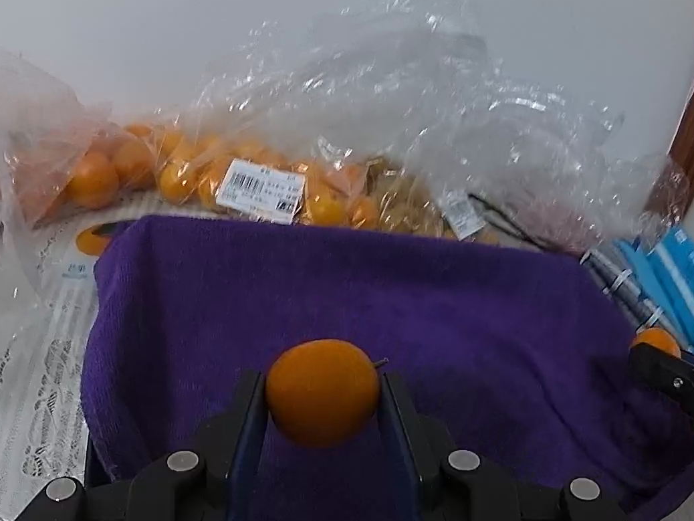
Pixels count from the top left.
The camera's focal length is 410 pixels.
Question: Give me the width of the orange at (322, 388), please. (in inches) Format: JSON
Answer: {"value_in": 1.2}

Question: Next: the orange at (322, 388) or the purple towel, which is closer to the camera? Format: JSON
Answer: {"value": "orange"}

